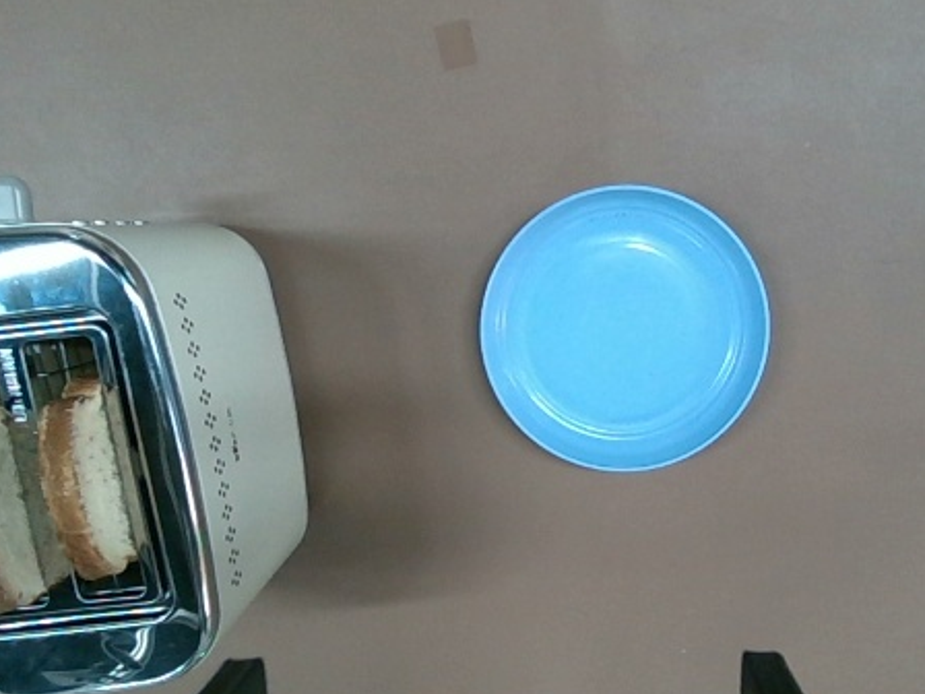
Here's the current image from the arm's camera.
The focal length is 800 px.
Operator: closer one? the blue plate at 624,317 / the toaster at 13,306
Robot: It's the toaster.
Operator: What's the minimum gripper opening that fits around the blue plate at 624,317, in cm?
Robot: I'd say 19.9 cm.
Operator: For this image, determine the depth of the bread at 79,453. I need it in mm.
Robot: About 376 mm.
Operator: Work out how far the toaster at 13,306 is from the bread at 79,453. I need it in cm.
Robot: I'd say 8.2 cm.
